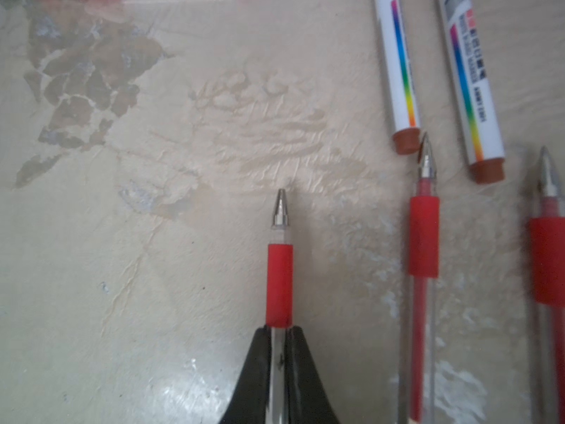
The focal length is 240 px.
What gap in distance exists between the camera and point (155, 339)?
0.377ft

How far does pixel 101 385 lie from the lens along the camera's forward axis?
11.7 centimetres

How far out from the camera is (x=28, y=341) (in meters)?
0.13

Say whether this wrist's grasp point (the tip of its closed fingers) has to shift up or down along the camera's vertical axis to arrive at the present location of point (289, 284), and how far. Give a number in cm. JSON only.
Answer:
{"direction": "up", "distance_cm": 2.3}

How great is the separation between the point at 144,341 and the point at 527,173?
0.18 metres

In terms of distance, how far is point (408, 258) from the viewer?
102mm

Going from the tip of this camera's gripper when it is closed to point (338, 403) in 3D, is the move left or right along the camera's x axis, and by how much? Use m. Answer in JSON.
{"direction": "right", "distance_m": 0.026}

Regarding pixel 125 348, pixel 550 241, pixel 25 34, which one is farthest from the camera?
pixel 25 34

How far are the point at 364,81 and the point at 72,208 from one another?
0.17 meters

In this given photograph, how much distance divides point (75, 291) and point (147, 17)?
151 mm

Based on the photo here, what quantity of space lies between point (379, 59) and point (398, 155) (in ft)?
0.15

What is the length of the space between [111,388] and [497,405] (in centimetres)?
16.6

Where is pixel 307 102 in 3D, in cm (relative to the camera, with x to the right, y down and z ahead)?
(1.2, -5.0, 11.6)

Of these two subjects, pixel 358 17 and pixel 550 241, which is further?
pixel 358 17

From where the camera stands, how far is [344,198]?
109mm

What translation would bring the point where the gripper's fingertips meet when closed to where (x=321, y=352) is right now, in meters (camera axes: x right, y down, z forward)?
(0.020, 0.007, 0.008)

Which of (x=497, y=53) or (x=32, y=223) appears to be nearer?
(x=497, y=53)

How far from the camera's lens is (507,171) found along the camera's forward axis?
3.92 inches

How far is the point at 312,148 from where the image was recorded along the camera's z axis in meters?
0.11

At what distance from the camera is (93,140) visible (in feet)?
0.44

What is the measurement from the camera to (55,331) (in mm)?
124

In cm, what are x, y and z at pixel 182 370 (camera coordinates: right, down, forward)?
(-4.7, 6.9, 11.1)

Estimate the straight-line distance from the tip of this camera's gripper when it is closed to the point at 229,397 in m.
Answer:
0.04

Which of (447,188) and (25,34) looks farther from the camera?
(25,34)

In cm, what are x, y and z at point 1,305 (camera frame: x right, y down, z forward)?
(-15.8, 4.9, 13.2)

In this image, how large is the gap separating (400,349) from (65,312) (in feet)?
0.54

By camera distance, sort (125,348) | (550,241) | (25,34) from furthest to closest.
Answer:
(25,34)
(125,348)
(550,241)
